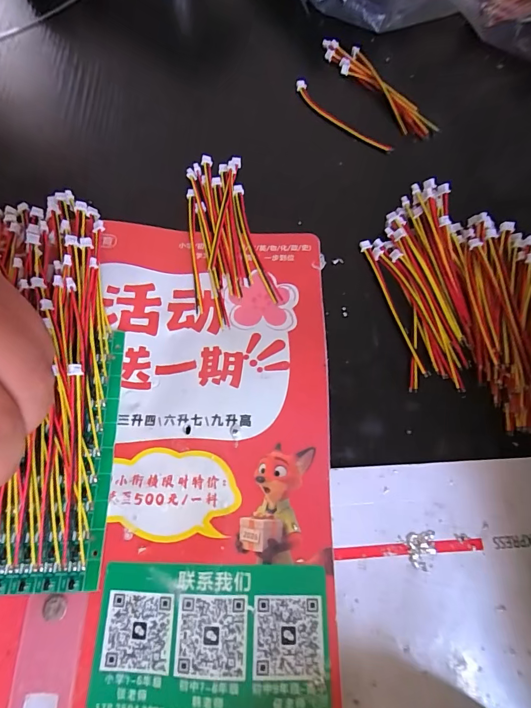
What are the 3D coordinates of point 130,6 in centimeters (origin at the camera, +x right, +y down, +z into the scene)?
(-11.9, -30.8, 32.7)

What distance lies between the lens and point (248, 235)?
18.6 cm

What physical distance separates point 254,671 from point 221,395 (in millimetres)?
95

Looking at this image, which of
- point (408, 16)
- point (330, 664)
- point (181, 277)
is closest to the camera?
point (330, 664)

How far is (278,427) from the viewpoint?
0.499ft

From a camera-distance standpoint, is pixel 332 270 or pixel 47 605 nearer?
pixel 47 605

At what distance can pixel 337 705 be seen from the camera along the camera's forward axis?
12.0 centimetres

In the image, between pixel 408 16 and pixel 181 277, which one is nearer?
pixel 181 277

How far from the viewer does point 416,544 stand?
14.3cm

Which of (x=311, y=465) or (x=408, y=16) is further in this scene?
(x=408, y=16)

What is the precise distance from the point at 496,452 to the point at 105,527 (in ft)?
0.528

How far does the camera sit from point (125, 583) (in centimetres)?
13.5

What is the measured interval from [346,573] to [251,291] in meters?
0.124

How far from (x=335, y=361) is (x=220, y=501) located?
7.7 cm

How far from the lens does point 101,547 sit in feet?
0.450

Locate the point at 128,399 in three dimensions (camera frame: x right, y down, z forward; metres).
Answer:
(-0.059, 0.020, 0.159)

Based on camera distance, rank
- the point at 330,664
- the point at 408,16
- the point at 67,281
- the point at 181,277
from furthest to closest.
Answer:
the point at 408,16, the point at 181,277, the point at 67,281, the point at 330,664

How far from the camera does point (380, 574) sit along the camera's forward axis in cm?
14.0

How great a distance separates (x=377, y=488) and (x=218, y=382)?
0.078 meters

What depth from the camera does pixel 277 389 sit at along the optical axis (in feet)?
0.512

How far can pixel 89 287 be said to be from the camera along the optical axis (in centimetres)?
16.4

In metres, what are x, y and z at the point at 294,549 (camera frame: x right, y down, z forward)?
(0.011, 0.074, 0.139)

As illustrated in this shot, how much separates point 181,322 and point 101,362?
38 mm
